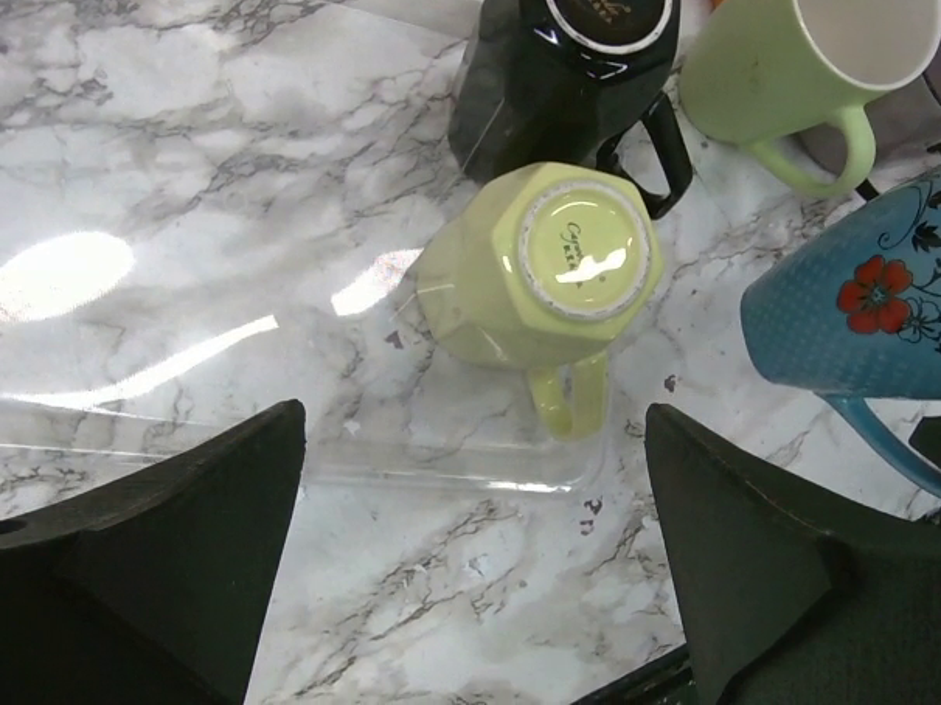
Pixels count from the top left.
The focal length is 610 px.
To line up with the light green mug located at x=784, y=83, should the gripper head left or head right?
=> right
To put the light green mug located at x=784, y=83 where the purple-lined mug located at x=940, y=107 is, should it go right or left in the photo?
=> right
